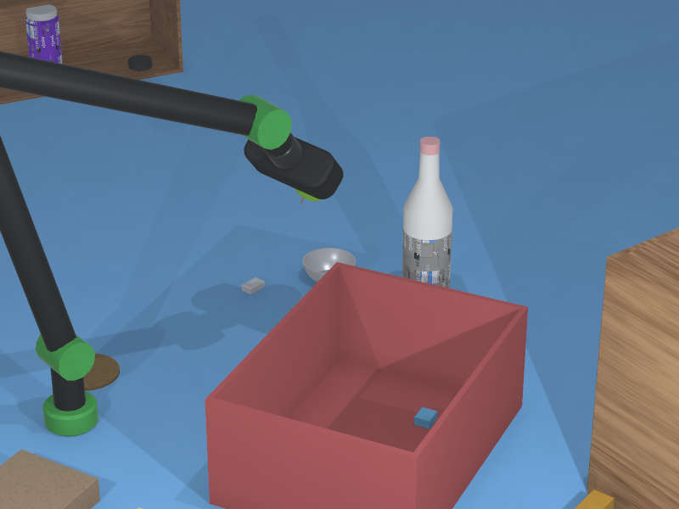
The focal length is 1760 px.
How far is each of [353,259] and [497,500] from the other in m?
0.633

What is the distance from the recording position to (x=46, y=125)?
11.217 ft

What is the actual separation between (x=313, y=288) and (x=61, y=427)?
40.9 cm

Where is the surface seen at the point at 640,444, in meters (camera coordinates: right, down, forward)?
(0.388, 0.245, 2.274)

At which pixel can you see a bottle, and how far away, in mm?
(428, 222), 2694 mm

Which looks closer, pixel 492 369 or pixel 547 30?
pixel 492 369

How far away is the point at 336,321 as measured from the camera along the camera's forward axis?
8.650ft

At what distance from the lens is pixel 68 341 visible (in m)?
2.453

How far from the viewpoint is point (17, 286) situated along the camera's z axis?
113.54 inches

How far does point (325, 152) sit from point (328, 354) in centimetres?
31.1

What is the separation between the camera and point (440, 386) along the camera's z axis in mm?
2621

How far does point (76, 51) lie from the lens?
3717mm

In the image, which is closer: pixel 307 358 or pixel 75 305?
pixel 307 358

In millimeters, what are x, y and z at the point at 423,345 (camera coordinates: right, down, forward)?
(123, 135, 2600)

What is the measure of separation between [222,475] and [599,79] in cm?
158.5

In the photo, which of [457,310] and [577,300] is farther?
[577,300]

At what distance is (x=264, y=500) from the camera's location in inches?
91.75

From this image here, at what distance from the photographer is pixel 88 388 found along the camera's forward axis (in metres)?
2.616
